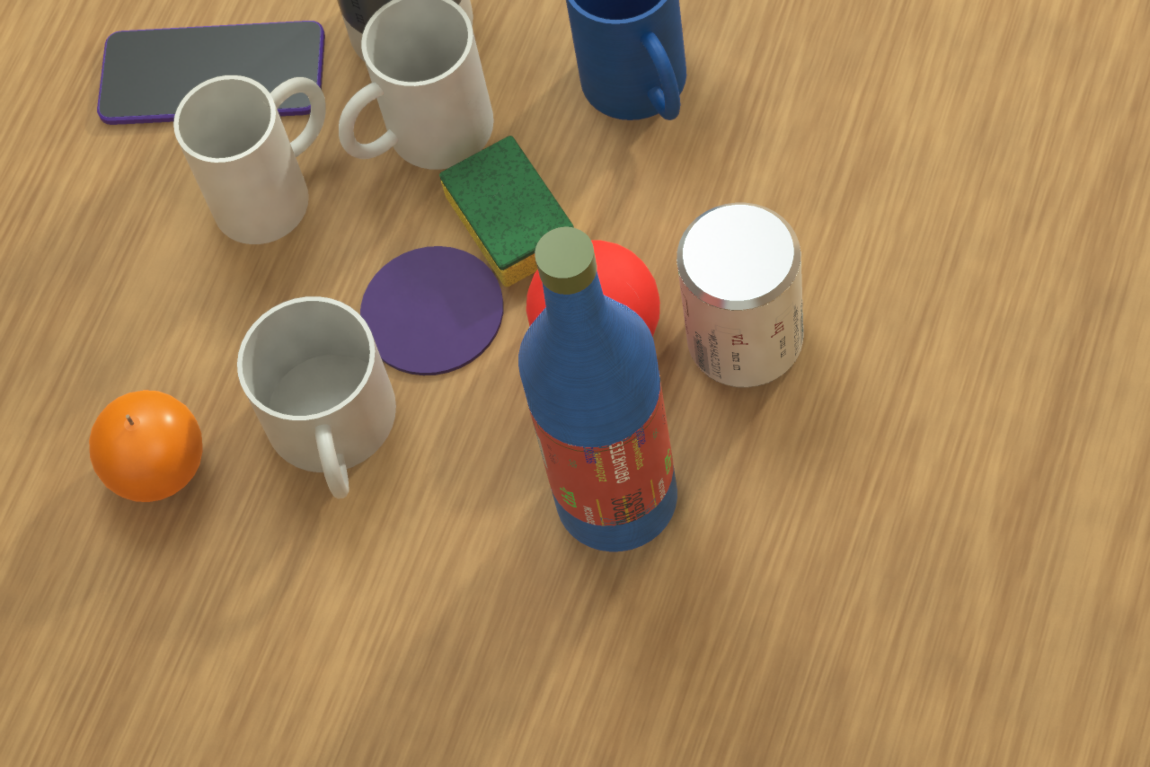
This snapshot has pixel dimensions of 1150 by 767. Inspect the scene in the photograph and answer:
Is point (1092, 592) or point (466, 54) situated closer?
point (1092, 592)

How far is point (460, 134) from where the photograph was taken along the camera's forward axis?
1.54 metres

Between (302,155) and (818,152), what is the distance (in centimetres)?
34.9

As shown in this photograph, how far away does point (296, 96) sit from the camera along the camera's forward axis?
1602 millimetres

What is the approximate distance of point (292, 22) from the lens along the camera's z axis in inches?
64.24

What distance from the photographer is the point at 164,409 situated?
1.44 meters

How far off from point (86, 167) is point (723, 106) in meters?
0.44

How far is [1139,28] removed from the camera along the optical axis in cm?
156.7

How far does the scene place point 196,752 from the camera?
1403mm

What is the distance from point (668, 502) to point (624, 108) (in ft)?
0.97

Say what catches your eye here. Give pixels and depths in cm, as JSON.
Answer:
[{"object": "can", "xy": [741, 294], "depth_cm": 138.1}, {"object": "phone", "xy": [198, 56], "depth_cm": 162.7}]

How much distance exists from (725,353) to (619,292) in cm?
7.5

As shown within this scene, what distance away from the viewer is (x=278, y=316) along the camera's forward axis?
1.46m

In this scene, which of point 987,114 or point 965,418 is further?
point 987,114

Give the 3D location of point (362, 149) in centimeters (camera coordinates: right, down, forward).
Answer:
(-14.0, -15.4, 154.0)

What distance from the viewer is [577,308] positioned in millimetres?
1207

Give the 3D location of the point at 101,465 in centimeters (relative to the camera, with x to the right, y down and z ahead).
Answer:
(-29.1, 5.1, 144.1)
